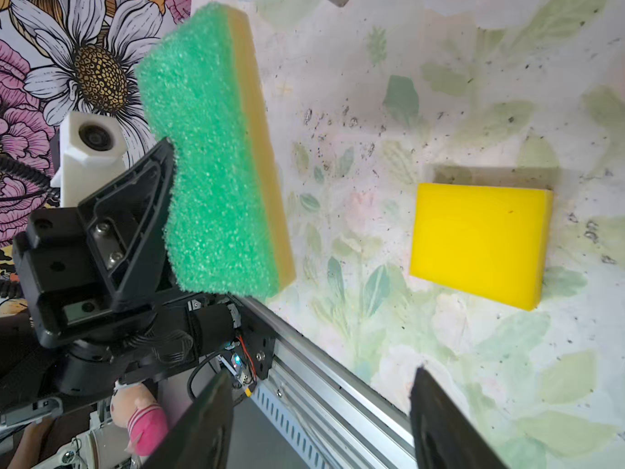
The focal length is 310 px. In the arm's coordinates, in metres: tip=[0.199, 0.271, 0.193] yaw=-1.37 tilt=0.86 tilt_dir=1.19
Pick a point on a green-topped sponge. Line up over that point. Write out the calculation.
Green-topped sponge: at (227, 239)
Where the gripper would land: (487, 283)
Gap right in the image ≈ -0.065 m
Gap up in the image ≈ 0.035 m
Image right, in the arm's axes = (cos(yaw), sin(yaw)) = (cos(-1.37), sin(-1.37)) = (0.199, -0.980)
Image up, in the arm's axes = (-sin(yaw), cos(yaw)) = (0.980, 0.199)
Move = gap right · image right + gap up · image up = -0.065 · (0.199, -0.980) + 0.035 · (0.980, 0.199) = (0.021, 0.071) m
Target = tip + move = (0.199, 0.271) + (0.021, 0.071) = (0.220, 0.342) m
Distance to move = √(0.021² + 0.071²) = 0.074 m
Lined up to begin with (within 0.02 m)? 0.074 ≥ 0.02, so no
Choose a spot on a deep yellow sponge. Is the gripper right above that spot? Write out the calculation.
Deep yellow sponge: at (480, 238)
Where the gripper would land: (487, 283)
Gap right in the image ≈ -0.006 m
Gap up in the image ≈ 0.028 m
Image right, in the arm's axes = (cos(yaw), sin(yaw)) = (cos(-1.37), sin(-1.37)) = (0.199, -0.980)
Image up, in the arm's axes = (-sin(yaw), cos(yaw)) = (0.980, 0.199)
Move = gap right · image right + gap up · image up = -0.006 · (0.199, -0.980) + 0.028 · (0.980, 0.199) = (0.026, 0.011) m
Target = tip + move = (0.199, 0.271) + (0.026, 0.011) = (0.225, 0.282) m
Distance to move = √(0.026² + 0.011²) = 0.028 m
Lined up (within 0.02 m)? 0.028 ≥ 0.02, so no
